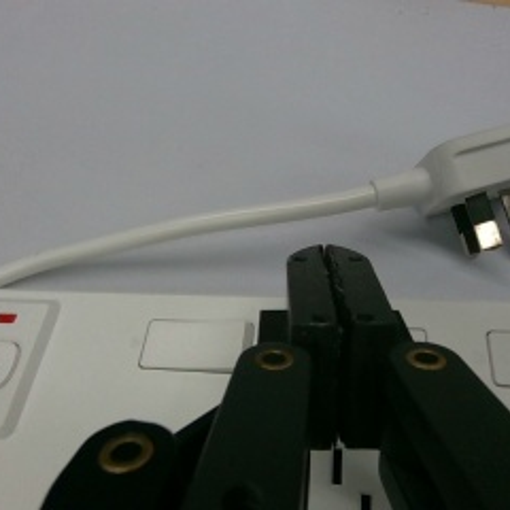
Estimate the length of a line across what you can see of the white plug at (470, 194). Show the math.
Actual span ≈ 3.5 cm
Endpoints: (456, 138), (484, 249)
Span in the image = √((484 − 456)² + (249 − 138)²) = 114 px
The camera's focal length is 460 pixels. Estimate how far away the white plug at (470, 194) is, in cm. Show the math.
Depth = focal length × actual span / span in the image = 460 × 3.5 / 114 = 14.1 cm
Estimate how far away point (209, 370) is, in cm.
11.7
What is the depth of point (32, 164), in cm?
20.5
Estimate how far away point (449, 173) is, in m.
0.133
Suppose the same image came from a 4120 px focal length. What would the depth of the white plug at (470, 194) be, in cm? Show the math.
Depth = focal length × actual span / span in the image = 4120 × 3.5 / 114 = 126.5 cm
